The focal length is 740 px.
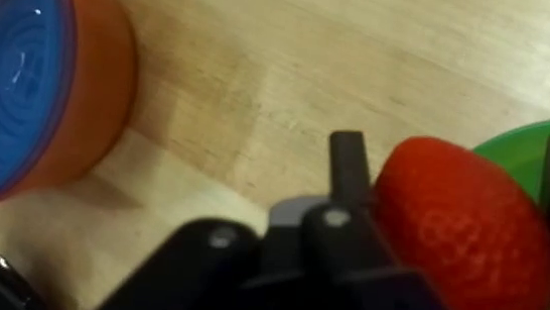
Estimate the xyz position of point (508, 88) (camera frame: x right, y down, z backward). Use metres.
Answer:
(0.080, -0.023, -0.247)

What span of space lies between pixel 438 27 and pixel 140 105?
0.138 meters

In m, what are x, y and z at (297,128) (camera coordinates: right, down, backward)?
(0.009, -0.010, -0.288)

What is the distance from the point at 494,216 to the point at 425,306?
5.7 cm

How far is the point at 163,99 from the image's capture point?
32.3 centimetres

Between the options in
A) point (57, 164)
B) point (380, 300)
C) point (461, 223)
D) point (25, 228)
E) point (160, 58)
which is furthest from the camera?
point (25, 228)

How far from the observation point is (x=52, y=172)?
30.5 cm

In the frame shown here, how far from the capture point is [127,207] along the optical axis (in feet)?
1.079

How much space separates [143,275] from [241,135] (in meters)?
0.193

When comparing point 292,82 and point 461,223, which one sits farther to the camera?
point 292,82

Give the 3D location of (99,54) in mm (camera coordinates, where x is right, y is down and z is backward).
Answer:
(-70, -41, -298)

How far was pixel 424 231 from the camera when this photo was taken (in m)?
0.145

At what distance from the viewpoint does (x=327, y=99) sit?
282 millimetres

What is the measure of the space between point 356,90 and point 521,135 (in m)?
0.089

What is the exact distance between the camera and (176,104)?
0.319 metres

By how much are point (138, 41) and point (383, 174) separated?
0.196 m

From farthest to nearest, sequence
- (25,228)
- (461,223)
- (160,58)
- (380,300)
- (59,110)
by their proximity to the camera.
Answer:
(25,228) → (160,58) → (59,110) → (461,223) → (380,300)

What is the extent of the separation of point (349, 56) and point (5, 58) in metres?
0.167

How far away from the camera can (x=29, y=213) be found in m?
0.358

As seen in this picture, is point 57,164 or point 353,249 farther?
point 57,164

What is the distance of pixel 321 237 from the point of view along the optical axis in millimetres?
120

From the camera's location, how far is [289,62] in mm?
292

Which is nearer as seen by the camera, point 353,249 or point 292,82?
point 353,249
